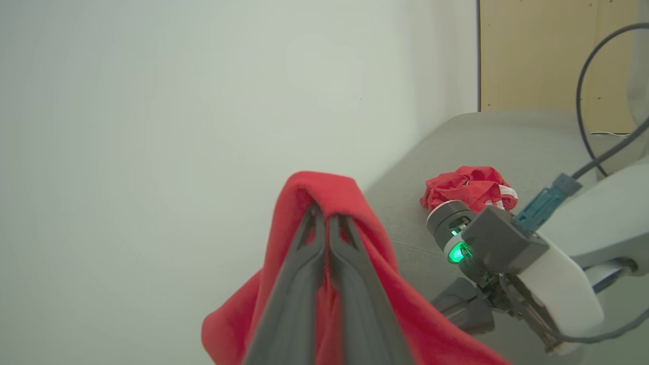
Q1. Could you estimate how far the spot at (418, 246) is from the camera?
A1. 0.562 m

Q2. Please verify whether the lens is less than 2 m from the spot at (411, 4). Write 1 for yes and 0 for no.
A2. 1

